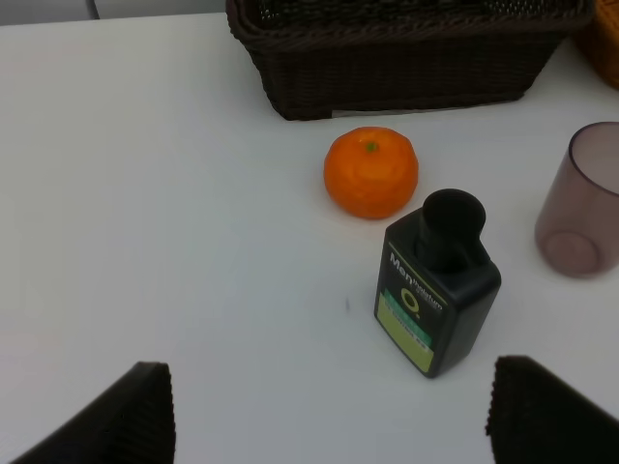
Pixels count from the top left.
lateral offset of the black rectangular pump bottle at (x=439, y=279) from the gripper fingers?
right by 6 cm
Is the closest approach of the TCP's axis to the dark brown basket at (x=327, y=57) within 4.3 cm?
yes
Tool tip moves 17 cm along its heading. Still short of the dark brown basket at (x=327, y=57) afterwards?
yes
How far laterally do the gripper fingers have to travel to be aligned with the mauve cup at (x=576, y=229)?
right by 17 cm
How far in front of the tool tip does the mauve cup at (x=576, y=229) sit along the tool axis, ignoring sideways offset?
26 cm
